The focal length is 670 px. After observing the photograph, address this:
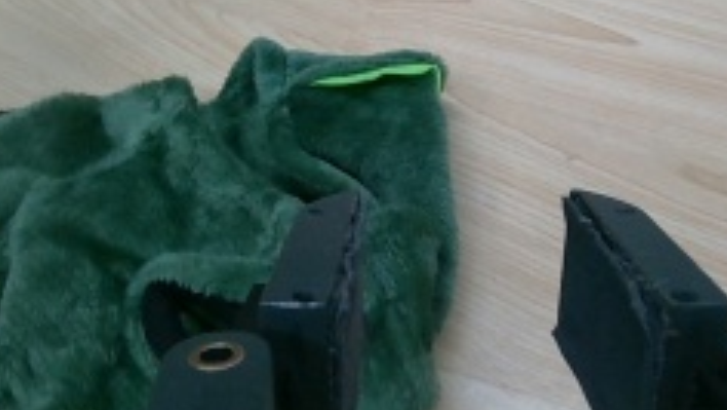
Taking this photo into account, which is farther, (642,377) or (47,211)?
(47,211)

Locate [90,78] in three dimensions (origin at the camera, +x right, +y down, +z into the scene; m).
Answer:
(-0.117, -0.054, 0.296)

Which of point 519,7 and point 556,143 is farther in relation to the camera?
point 519,7

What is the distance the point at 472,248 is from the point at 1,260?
0.474 feet

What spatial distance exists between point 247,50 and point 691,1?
0.176 m

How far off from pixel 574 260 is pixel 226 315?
106mm

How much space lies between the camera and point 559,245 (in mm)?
203

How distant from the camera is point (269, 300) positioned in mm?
74

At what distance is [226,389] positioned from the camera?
64 millimetres

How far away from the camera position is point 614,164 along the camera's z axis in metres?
0.217

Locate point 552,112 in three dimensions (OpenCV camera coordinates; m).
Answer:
(0.068, -0.033, 0.236)

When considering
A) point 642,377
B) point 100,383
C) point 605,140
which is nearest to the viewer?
point 642,377

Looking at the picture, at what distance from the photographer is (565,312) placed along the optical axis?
10.3 cm

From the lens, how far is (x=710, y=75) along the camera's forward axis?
0.233 meters

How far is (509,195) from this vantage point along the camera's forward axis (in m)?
0.217

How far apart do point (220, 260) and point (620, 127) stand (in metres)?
0.140

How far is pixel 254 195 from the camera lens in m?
0.211

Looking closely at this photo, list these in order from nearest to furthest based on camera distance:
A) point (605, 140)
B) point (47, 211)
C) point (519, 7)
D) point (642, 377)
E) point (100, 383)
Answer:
point (642, 377) < point (100, 383) < point (47, 211) < point (605, 140) < point (519, 7)

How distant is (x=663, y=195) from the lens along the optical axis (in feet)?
0.676

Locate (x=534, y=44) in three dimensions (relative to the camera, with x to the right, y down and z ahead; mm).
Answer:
(67, -63, 258)

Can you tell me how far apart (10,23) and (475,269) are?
0.265 metres

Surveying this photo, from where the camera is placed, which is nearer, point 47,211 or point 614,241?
point 614,241

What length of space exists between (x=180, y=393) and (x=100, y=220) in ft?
0.505
